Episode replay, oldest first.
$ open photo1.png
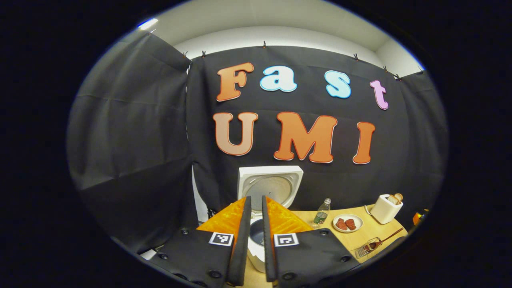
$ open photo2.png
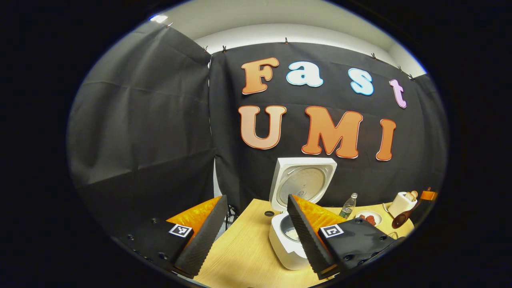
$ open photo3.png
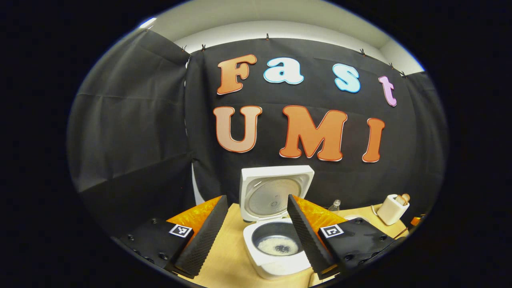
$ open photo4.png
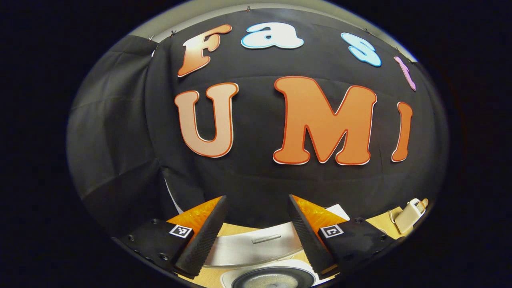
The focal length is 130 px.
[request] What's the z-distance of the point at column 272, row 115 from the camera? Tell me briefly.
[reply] Maybe 367 millimetres.
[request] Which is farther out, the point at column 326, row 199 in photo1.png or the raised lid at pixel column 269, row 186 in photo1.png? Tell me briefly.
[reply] The point at column 326, row 199 in photo1.png, by depth.
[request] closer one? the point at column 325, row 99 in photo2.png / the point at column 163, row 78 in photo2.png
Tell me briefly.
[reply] It looks like the point at column 163, row 78 in photo2.png is nearer.
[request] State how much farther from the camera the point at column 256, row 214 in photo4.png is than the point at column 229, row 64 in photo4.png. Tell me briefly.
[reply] Looks like 124 millimetres.
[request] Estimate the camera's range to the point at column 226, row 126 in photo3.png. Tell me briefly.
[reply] Maybe 742 millimetres.
